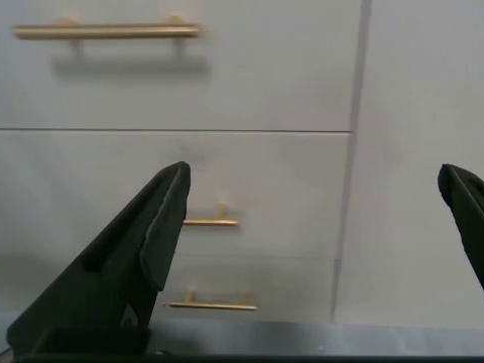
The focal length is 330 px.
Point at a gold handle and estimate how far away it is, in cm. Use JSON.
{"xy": [67, 30], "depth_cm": 24.4}
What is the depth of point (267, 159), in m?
0.355
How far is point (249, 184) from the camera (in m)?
0.384
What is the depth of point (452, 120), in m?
0.313
